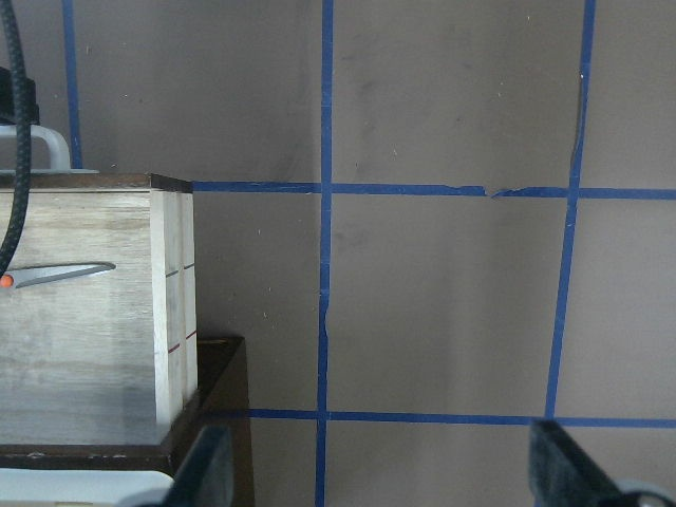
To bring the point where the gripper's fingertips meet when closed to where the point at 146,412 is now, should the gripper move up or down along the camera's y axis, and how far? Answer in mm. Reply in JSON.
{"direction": "down", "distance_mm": 65}

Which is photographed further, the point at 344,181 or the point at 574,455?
the point at 344,181

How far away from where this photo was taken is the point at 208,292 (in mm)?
498

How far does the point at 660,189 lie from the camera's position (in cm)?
46.8

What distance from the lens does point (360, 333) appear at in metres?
0.50

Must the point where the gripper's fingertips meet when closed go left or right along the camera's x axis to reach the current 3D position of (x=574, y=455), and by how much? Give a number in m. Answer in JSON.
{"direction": "right", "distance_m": 0.046}

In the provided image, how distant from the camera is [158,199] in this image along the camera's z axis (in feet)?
1.07

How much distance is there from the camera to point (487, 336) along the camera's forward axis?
1.636 feet

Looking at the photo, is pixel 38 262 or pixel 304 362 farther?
pixel 304 362

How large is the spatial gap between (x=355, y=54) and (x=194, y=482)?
16.43 inches

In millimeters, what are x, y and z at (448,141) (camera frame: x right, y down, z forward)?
(103, -109, 465)

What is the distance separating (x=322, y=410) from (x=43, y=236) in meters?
0.31

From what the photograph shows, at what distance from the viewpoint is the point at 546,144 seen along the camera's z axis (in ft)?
1.52

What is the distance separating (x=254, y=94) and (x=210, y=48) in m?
0.06

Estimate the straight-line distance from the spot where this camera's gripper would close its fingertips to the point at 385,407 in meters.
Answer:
0.37

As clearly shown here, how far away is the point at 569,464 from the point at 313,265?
0.38m

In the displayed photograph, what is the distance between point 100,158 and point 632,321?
0.55 meters

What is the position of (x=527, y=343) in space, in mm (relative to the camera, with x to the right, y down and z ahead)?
(192, 90, 499)

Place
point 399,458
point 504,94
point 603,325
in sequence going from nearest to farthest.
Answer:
point 504,94, point 603,325, point 399,458

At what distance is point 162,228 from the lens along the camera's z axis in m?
0.33

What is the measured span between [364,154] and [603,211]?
237mm

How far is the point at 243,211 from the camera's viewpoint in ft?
1.58

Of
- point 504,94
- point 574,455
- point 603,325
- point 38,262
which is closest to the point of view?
point 574,455

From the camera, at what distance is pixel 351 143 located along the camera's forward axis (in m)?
0.47

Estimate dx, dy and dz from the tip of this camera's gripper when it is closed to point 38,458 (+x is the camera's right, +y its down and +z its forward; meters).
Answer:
(-0.200, 0.070, 0.144)

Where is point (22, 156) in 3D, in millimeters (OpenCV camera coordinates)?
(-182, -57, 281)

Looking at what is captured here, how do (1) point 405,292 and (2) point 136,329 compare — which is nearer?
(2) point 136,329
